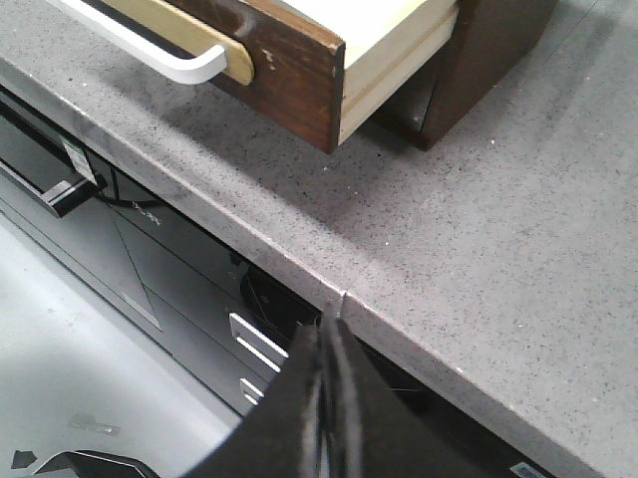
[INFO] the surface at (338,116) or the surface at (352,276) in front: surface at (338,116)
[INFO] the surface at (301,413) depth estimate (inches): 3.0
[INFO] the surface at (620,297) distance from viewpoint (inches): 15.0
